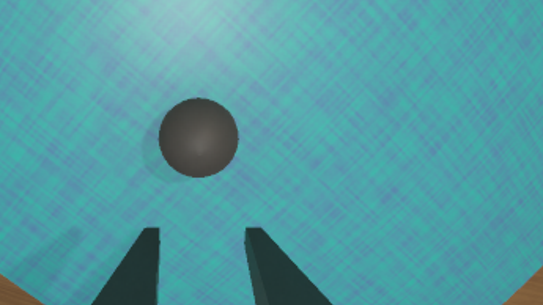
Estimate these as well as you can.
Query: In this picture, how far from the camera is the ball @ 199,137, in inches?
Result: 9.4 inches
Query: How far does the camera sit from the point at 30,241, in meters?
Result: 0.291 meters
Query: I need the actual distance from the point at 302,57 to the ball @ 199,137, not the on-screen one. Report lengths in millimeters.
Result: 79 millimeters
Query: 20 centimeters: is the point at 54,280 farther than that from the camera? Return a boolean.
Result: true
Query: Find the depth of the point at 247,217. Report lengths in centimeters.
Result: 30.8 centimeters
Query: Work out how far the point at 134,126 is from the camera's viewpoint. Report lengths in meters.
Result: 0.272 meters
